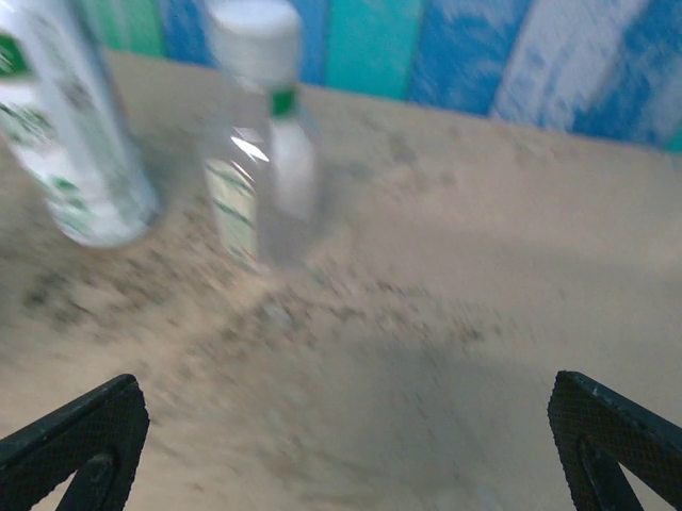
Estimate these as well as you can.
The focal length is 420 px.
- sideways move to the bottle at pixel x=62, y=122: Left 6 inches.
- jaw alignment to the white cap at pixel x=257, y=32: Left 2 inches / up 3 inches.
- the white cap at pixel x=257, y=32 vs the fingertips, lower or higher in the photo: Higher.
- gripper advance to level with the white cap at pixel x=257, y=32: 5 inches.
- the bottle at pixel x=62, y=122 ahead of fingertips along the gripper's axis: 6 inches.
